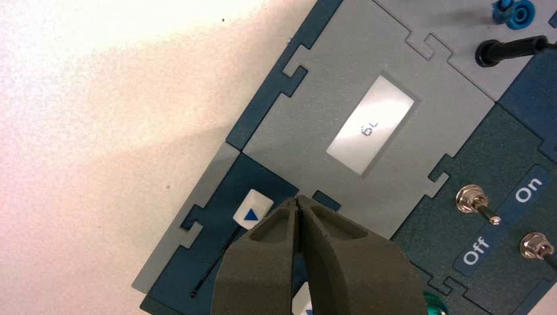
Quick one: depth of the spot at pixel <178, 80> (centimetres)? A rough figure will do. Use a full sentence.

From the viewpoint of this photo, the spot at pixel <178, 80> is 22 centimetres away.

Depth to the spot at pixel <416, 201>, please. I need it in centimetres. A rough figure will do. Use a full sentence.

From the viewpoint of this photo, the spot at pixel <416, 201> is 16 centimetres away.

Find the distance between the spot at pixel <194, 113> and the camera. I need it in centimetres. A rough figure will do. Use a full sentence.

The spot at pixel <194, 113> sits 23 centimetres from the camera.

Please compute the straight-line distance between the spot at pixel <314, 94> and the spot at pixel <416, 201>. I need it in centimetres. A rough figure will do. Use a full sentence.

The real-world distance between the spot at pixel <314, 94> and the spot at pixel <416, 201> is approximately 8 centimetres.

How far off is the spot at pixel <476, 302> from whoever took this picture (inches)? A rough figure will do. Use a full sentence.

Measured from the camera, the spot at pixel <476, 302> is 7 inches away.

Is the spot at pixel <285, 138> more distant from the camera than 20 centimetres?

No

